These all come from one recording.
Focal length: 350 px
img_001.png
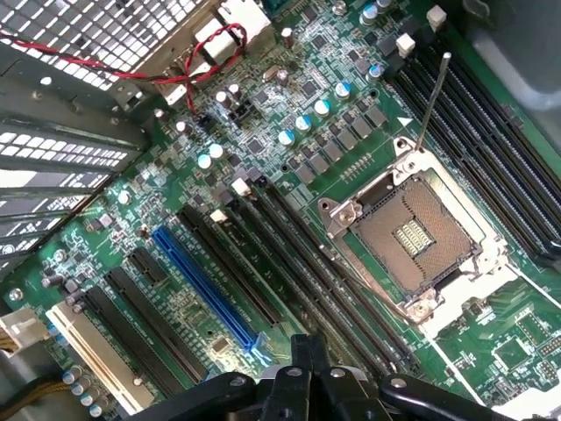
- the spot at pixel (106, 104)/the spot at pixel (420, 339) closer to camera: The spot at pixel (106, 104).
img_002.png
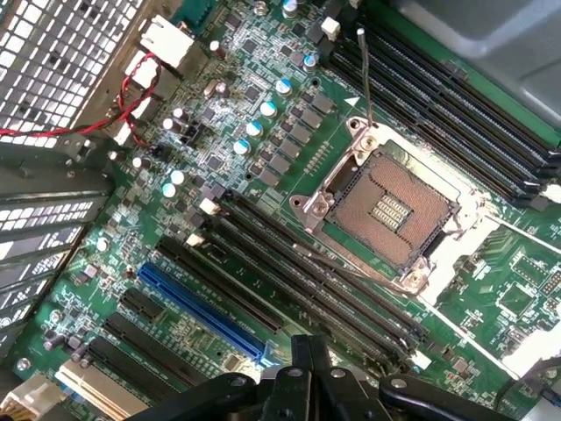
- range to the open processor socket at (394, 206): 20.3 cm.
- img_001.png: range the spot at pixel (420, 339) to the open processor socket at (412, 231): 6.7 cm.
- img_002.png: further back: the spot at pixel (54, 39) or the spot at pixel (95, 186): The spot at pixel (95, 186).
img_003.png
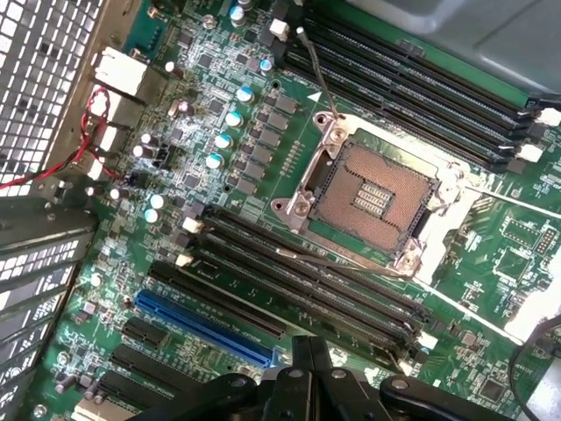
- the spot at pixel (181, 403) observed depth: 8.9 cm.
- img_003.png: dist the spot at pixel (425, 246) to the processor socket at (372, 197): 4.1 cm.
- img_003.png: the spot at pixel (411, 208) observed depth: 20.1 cm.
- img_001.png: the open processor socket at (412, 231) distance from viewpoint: 20.3 cm.
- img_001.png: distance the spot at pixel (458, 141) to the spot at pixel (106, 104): 19.6 cm.
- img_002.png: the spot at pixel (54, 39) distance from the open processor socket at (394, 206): 18.2 cm.
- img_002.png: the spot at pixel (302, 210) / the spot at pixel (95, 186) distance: 12.1 cm.
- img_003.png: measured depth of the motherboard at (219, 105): 20.2 cm.
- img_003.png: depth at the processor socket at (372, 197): 20.3 cm.
